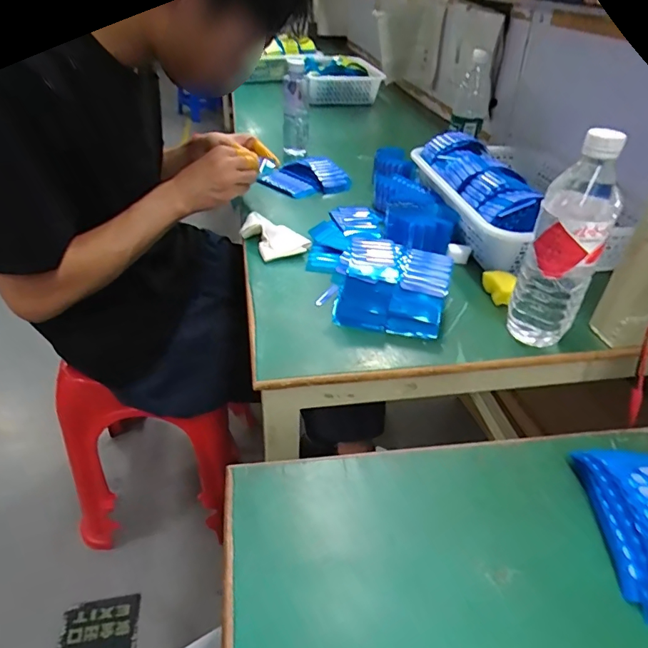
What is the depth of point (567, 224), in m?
0.456
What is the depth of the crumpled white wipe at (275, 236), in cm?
68.8
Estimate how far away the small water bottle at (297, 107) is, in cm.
100.1
